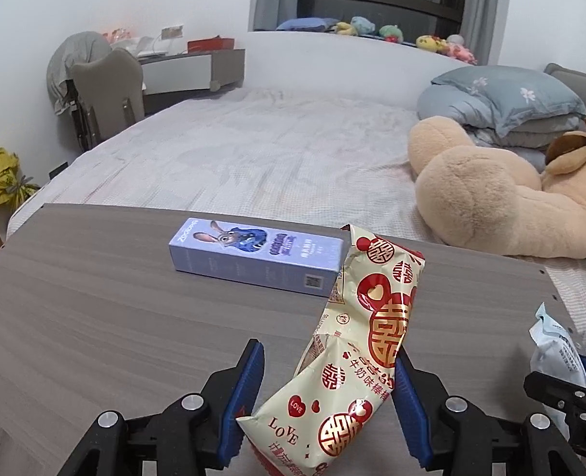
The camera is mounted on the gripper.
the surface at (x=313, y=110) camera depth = 1.212 m
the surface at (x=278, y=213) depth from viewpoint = 0.529 m
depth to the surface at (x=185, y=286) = 0.251 m
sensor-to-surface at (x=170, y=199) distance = 0.563 m
